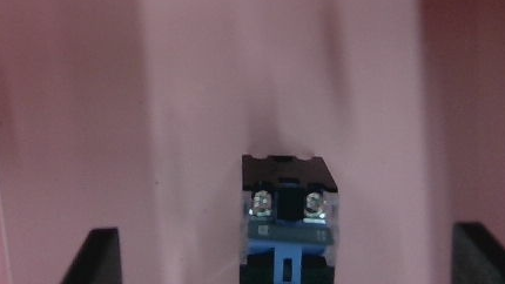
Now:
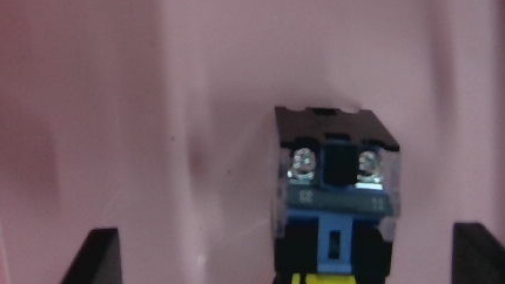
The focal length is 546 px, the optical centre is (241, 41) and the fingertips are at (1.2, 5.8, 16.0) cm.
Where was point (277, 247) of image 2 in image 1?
[241, 273]
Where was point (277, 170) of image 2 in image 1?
[242, 209]
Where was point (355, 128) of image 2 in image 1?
[304, 173]
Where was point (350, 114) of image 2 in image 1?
[303, 161]
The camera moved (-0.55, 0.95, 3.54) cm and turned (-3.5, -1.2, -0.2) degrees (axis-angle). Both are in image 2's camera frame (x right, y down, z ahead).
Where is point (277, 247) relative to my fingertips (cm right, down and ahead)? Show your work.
Same point in image 1: (241, 273)
Lens distortion: small
Corrected for the turn = (241, 273) rotated by (3.5, 1.2, 0.2) degrees = (252, 235)
Shift in x = 252 - 277 = -25 px
Pixels from centre = 252 - 241 = 11 px
Depth = (focal length × move right - pixels from centre × move ahead) / shift = (546 × (-0.55) - 11 × 3.54) / (-25) = (-300.3 - 38.94) / (-25) = -339.24 / (-25) = 13.6 cm
Right of the camera = (x - centre x) × depth / focal length = (277 - 241) × 13.6 / 546 = 0.9 cm
Down from the camera = (y - centre y) × depth / focal length = (247 - 41) × 13.6 / 546 = 5.1 cm
From the fingertips = (right, down, depth) - fingertips = (0.9, 5.1, 13.6) - (1.2, 5.8, 16.0) = (-0.3, -0.7, -2.4) cm
Would the fingertips close on that exact spot? yes
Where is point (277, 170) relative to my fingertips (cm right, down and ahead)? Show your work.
Same point in image 1: (242, 209)
Lens distortion: small
Corrected for the turn = (242, 209) rotated by (3.5, 1.2, 0.2) degrees = (253, 173)
Shift in x = 253 - 277 = -24 px
Pixels from centre = 253 - 241 = 12 px
Depth = (focal length × move right - pixels from centre × move ahead) / shift = (546 × (-0.55) - 12 × 3.54) / (-24) = (-300.3 - 42.48) / (-24) = -342.78 / (-24) = 14.3 cm
Right of the camera = (x - centre x) × depth / focal length = (277 - 241) × 14.3 / 546 = 0.9 cm
Down from the camera = (y - centre y) × depth / focal length = (170 - 41) × 14.3 / 546 = 3.4 cm
From the fingertips = (right, down, depth) - fingertips = (0.9, 3.4, 14.3) - (1.2, 5.8, 16.0) = (-0.3, -2.4, -1.7) cm
Would the fingertips close on that exact spot? no
